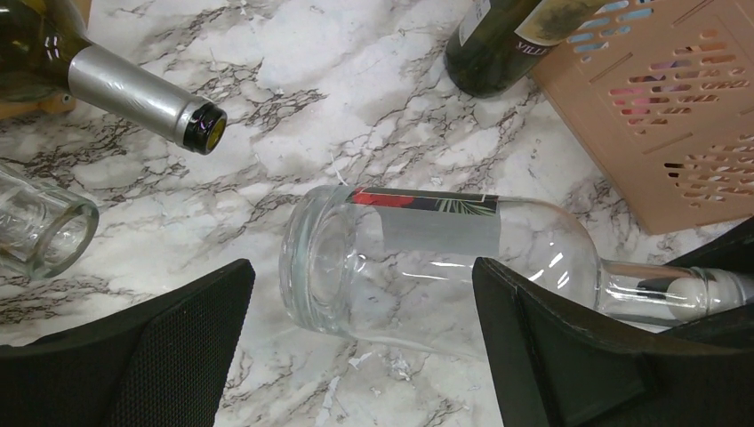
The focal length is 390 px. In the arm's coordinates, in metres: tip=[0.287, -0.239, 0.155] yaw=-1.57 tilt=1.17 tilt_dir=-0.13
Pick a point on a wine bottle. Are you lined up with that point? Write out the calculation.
Wine bottle: at (427, 258)
Where the gripper would land if lowered straight down: (312, 295)
Gap right in the picture: about 0.037 m
Gap up in the picture: about 0.008 m
Picture right, in the arm's axes = (cos(yaw), sin(yaw)) = (cos(-1.57), sin(-1.57)) = (0.001, -1.000)
Picture up, in the arm's axes = (-sin(yaw), cos(yaw)) = (1.000, 0.001)
Move = gap right * picture right + gap up * picture up = 0.037 * (0.001, -1.000) + 0.008 * (1.000, 0.001) = (0.008, -0.037) m
Target = tip + move = (0.287, -0.239) + (0.008, -0.037) = (0.295, -0.276) m
Length of the move = sqrt(0.008^2 + (-0.037)^2) = 0.038 m
Lined up (within 0.02 m)? 0.038 >= 0.02, so no
